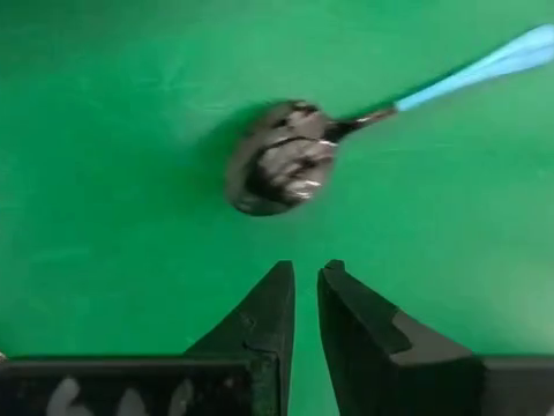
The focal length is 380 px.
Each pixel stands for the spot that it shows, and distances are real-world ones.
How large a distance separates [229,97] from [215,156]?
26 millimetres

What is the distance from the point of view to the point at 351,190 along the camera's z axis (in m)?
0.195

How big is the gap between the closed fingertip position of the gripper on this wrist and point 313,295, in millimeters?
100

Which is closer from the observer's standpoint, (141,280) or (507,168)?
(141,280)

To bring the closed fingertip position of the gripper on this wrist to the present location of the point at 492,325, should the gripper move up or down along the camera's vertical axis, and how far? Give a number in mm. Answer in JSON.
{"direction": "down", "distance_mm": 65}

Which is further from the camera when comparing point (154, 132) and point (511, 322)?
point (511, 322)

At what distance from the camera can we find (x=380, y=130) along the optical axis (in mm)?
191

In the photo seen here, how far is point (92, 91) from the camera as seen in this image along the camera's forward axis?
14.2 centimetres

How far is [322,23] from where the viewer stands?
166 mm

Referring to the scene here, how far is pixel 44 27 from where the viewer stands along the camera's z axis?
0.131m

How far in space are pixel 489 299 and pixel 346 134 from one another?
17.1 centimetres

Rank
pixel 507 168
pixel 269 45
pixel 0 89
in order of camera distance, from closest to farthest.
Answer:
1. pixel 0 89
2. pixel 269 45
3. pixel 507 168

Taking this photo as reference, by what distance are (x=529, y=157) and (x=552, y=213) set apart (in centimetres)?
5.2

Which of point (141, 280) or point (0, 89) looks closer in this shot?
point (0, 89)

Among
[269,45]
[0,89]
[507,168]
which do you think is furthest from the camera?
[507,168]

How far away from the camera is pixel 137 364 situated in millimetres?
35

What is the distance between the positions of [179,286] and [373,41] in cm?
14.7

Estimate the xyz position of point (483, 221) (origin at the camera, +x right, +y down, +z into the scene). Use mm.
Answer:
(130, 8, 236)

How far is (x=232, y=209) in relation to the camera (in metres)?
0.175

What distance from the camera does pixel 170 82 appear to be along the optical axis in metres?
0.150

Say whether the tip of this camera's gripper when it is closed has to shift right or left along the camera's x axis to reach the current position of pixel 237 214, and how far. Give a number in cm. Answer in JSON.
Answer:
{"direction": "left", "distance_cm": 2.7}

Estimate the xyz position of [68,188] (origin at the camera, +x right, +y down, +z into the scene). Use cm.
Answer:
(-8.3, -0.8, 14.8)

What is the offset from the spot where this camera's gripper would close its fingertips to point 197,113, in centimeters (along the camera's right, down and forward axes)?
(-4.2, -6.0, 4.8)

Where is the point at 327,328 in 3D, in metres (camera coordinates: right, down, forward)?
(0.012, 0.029, 0.088)

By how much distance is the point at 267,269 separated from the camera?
0.190m

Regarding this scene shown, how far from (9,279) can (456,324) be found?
259 millimetres

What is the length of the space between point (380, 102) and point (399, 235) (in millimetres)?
76
